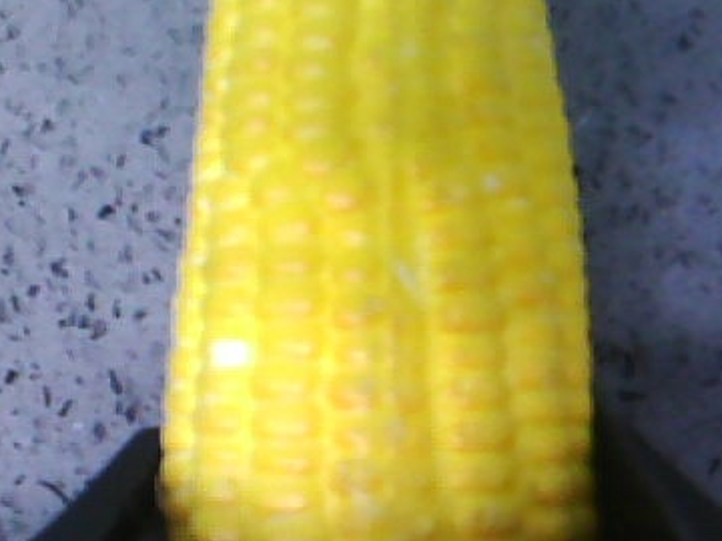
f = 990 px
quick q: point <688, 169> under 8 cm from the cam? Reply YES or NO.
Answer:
NO.
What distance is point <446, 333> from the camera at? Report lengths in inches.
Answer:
Around 3.6 in.
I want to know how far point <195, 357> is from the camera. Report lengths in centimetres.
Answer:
Around 9.6 cm.
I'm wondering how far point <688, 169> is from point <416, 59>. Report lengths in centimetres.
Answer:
Around 6.4 cm.
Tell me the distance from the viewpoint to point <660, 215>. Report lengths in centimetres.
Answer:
Around 14.5 cm.
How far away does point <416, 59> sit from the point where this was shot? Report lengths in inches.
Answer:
Around 3.9 in.
